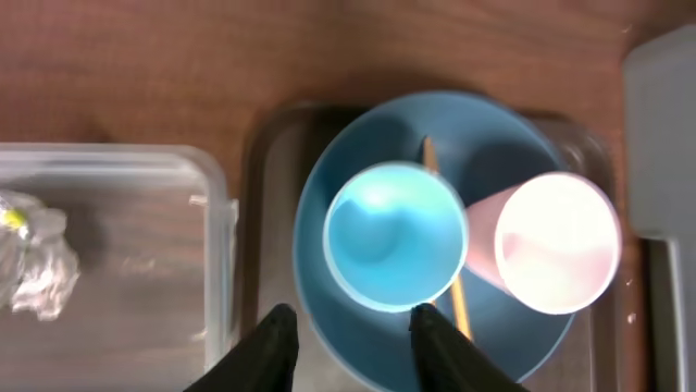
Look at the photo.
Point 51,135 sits 24.4 centimetres from the camera.
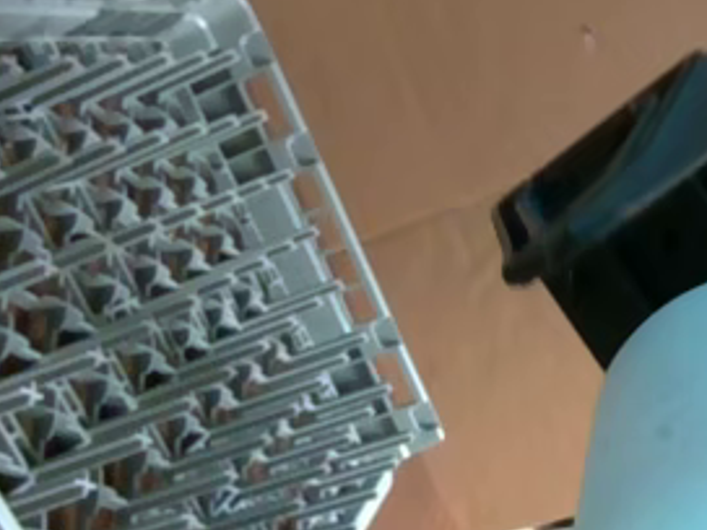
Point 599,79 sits 85.3 centimetres from the camera.
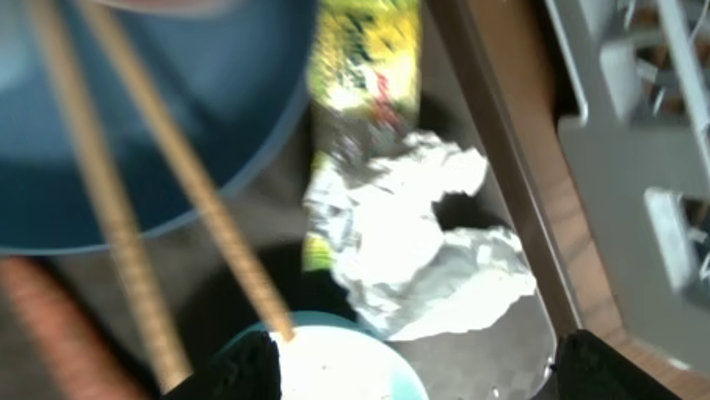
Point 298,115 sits 25.6 centimetres from the camera.
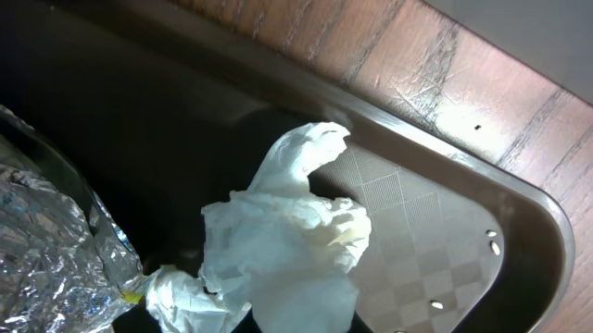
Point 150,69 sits 8.5 centimetres from the camera.
